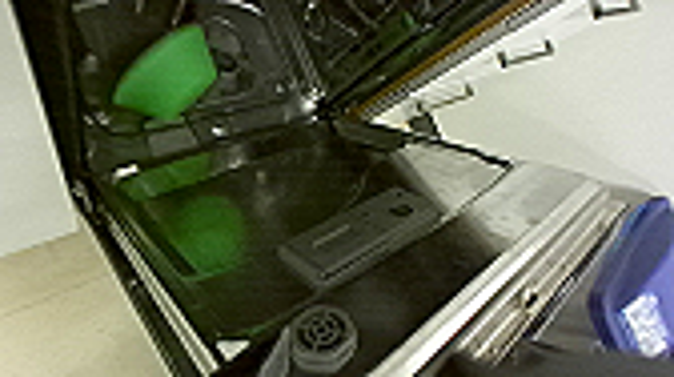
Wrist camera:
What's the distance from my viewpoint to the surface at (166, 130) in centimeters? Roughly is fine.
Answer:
approximately 75 cm
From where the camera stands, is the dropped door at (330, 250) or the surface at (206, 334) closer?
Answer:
the surface at (206, 334)
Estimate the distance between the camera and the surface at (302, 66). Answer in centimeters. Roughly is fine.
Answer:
approximately 90 cm
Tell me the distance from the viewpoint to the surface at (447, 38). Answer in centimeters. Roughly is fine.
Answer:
approximately 63 cm
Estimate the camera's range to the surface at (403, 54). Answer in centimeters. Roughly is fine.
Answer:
approximately 71 cm
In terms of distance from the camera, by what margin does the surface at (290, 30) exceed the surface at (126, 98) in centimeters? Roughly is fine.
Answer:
approximately 15 cm
